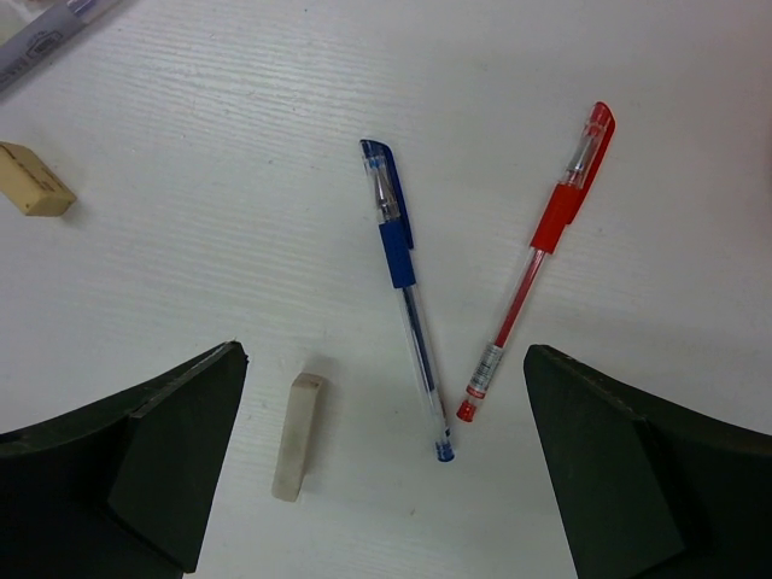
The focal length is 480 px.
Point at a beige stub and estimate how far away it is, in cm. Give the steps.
Position in the image: (298, 434)
Edge pixels: (281, 500), (310, 374)
Apparent size = sqrt((310 - 281)^2 + (500 - 374)^2) = 129 px
Real size: about 5.7 cm
Depth = focal length * real size / apparent size = 480 * 5.7 / 129 = 21.2 cm
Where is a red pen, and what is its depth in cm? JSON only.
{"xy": [537, 259], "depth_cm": 20.8}
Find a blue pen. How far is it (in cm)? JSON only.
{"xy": [404, 284], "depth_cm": 20.8}
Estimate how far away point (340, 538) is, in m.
0.232
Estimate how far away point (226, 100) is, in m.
0.207
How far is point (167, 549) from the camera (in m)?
0.099
